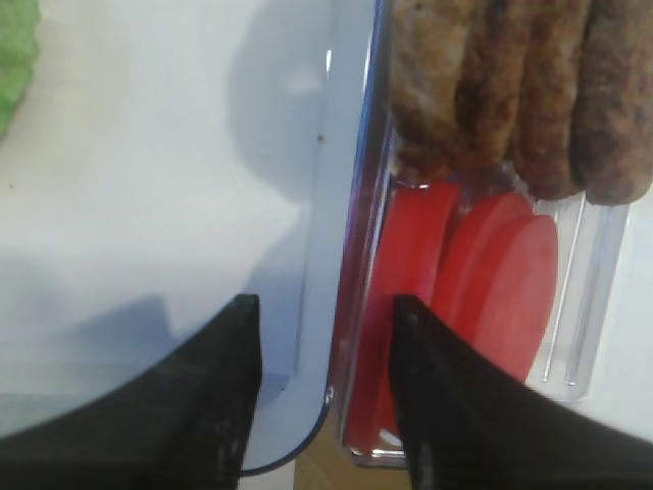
What would it take, sideways and vertically, for the arm to point at the red tomato slice near (420, 213), in inches? Answer in a sentence.
=> Slide 1.0 inches to the right and 0.8 inches up.
How far must the end effector move forward until its tips are level with the red tomato slice near (420, 213), in inches? Tell me briefly.
=> 1.0 inches or so.
